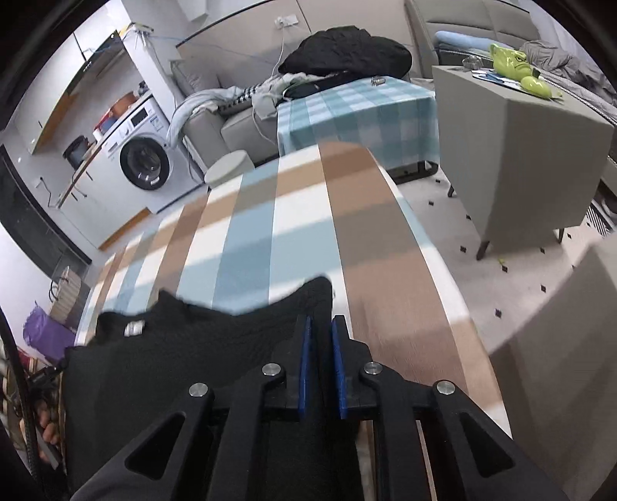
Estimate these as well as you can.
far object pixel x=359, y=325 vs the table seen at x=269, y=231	table seen at x=269, y=231
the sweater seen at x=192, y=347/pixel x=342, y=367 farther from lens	sweater seen at x=192, y=347
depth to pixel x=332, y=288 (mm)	185
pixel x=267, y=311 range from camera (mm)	187
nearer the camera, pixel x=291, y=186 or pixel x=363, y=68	pixel x=291, y=186
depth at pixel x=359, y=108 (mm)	682
